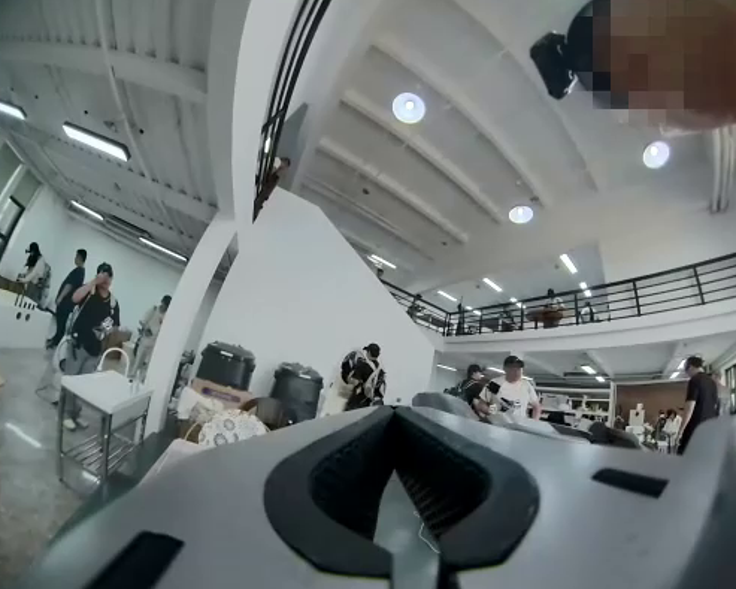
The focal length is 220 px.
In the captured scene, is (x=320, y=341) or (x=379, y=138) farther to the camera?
(x=379, y=138)

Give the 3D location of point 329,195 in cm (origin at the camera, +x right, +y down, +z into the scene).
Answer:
(-119.0, -298.3, 647.7)

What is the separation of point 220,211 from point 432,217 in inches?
220.34

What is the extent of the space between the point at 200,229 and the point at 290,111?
222.7cm

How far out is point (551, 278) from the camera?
6070 millimetres

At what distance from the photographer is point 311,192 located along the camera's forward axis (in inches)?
259.24

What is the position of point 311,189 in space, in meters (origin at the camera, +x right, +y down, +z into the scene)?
(-1.726, -3.150, 6.382)

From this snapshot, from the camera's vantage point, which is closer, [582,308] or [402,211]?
[582,308]

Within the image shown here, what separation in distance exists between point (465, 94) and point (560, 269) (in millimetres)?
5656

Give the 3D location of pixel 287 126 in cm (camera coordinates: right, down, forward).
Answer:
(-144.3, -291.4, 333.9)

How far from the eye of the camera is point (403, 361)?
12.542 feet

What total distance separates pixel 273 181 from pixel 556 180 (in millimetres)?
5927

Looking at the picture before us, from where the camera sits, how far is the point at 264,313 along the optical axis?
2.910 m

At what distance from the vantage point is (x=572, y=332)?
323.6cm

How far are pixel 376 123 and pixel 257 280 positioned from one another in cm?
413.8

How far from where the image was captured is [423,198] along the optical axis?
6.003 meters

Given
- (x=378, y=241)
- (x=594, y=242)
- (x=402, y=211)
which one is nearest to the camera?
(x=594, y=242)

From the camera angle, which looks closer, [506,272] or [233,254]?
[233,254]

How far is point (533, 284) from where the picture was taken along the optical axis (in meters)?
6.702

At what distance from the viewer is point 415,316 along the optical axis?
6297mm

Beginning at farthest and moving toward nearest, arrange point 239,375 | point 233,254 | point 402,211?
point 402,211 > point 233,254 > point 239,375

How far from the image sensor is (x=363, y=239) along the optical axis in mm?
8214

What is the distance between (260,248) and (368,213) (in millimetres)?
4504
